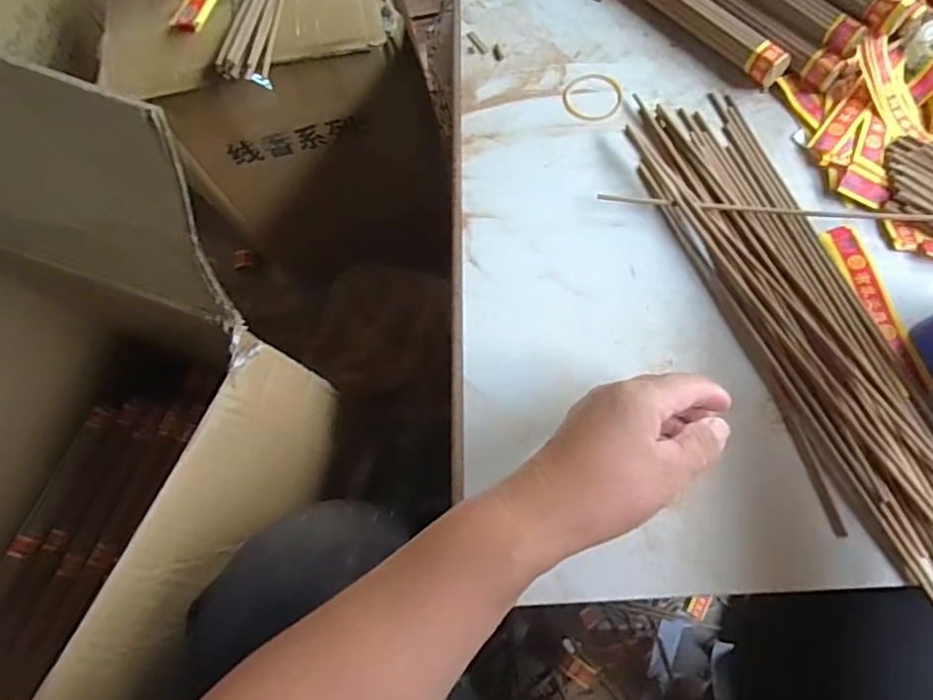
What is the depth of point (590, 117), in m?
0.46
